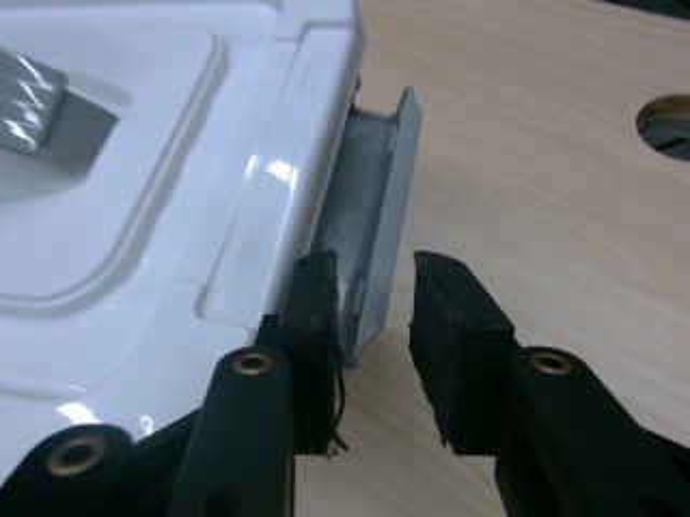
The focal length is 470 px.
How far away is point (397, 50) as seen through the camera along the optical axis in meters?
0.321

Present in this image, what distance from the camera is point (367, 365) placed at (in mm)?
218

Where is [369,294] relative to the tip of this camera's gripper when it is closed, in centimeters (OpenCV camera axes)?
(0.0, 0.2, 0.5)

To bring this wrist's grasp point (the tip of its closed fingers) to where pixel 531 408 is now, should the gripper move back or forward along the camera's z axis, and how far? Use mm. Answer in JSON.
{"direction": "back", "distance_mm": 49}

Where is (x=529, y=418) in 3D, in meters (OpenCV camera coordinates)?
(0.025, 0.022, 0.064)

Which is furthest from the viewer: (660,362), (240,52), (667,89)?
(667,89)

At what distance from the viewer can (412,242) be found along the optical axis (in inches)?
9.72

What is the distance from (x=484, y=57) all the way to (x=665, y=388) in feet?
0.722

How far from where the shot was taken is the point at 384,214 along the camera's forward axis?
0.420 feet

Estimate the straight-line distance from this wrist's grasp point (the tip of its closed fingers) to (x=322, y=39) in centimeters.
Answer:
7.9

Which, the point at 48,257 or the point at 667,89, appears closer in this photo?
the point at 48,257

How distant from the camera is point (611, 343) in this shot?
0.677 ft

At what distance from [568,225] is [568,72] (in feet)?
0.368

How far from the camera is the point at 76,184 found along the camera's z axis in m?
0.144

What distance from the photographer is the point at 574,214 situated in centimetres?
24.0

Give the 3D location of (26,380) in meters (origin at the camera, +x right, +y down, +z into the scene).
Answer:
(-0.068, 0.026, 0.099)

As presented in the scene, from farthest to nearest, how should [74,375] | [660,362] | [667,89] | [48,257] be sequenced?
[667,89]
[660,362]
[48,257]
[74,375]

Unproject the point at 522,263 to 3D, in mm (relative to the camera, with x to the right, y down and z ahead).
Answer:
(87, 3, 231)

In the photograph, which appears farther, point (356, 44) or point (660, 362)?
point (660, 362)

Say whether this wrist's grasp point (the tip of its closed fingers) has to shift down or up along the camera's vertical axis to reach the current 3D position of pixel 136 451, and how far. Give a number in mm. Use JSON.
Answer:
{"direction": "down", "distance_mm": 18}

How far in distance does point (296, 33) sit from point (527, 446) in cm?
13.3

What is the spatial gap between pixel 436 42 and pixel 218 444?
1.068 ft

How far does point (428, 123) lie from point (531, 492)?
0.248m

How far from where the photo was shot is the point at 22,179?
14.6cm

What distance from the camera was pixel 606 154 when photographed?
0.254m

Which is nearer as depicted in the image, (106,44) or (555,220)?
(106,44)

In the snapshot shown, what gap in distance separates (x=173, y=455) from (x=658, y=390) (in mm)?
204
